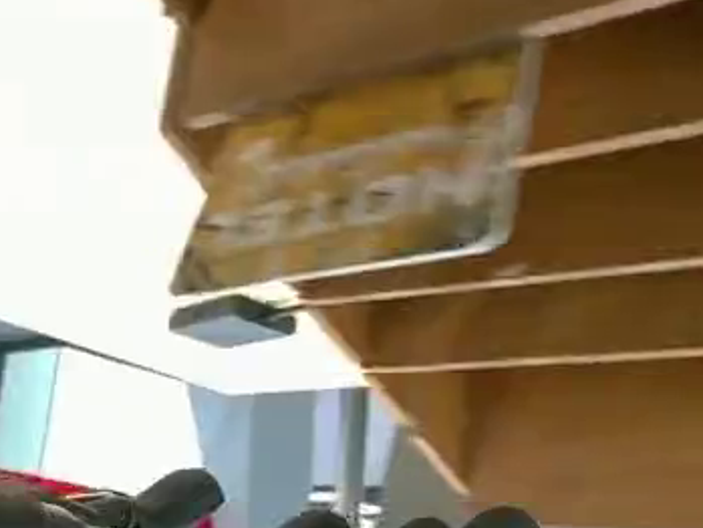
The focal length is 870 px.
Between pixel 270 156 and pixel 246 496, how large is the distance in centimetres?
148.8

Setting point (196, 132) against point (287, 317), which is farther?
point (287, 317)

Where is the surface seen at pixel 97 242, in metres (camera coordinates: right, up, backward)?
(-0.133, 0.011, -0.455)

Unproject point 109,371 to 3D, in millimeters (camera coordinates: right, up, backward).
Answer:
(-1042, -465, -3706)

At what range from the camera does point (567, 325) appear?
0.182 meters

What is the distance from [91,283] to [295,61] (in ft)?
1.330

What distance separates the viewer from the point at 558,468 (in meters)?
0.223

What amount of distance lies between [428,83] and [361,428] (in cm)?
211.5

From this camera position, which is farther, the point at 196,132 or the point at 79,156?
the point at 79,156

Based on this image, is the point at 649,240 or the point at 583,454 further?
the point at 583,454

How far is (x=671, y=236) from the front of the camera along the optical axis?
0.153m

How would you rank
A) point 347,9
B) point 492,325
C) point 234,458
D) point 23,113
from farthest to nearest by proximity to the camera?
point 234,458
point 23,113
point 492,325
point 347,9

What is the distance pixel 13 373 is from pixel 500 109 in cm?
387.4

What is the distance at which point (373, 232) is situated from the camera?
117 millimetres

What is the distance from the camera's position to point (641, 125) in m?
0.135

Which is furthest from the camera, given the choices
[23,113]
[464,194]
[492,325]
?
[23,113]

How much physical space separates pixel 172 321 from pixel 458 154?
46.5 centimetres

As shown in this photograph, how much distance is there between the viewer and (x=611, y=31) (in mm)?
147

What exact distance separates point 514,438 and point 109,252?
0.298 meters

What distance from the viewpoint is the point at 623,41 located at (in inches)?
5.70

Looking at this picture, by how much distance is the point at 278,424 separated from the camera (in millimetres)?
1649

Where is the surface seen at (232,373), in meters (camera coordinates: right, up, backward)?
(-0.100, -0.092, -0.724)

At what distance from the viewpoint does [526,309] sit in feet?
0.620
